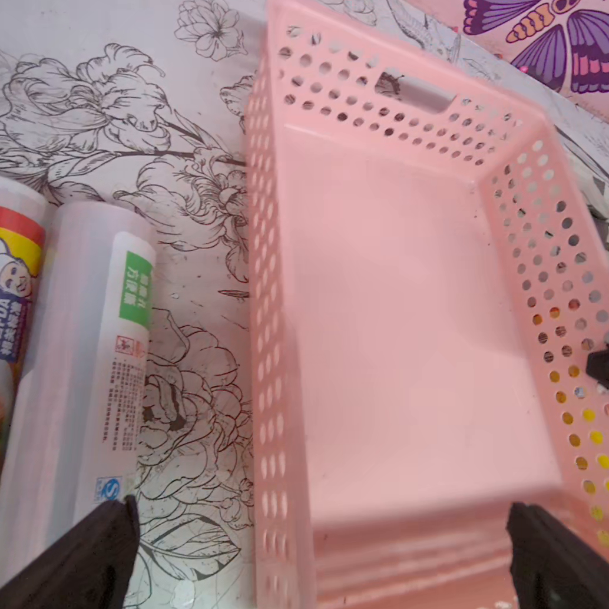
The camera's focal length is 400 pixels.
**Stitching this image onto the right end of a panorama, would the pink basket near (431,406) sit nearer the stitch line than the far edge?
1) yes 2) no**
2

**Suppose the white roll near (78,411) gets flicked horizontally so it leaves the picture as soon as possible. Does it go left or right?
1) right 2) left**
2

